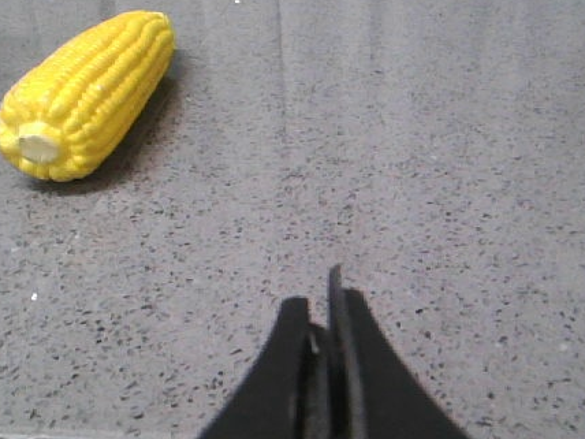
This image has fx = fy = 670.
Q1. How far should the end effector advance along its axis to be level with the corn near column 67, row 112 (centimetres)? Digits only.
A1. 17.6

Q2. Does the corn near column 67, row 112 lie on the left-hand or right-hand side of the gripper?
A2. left

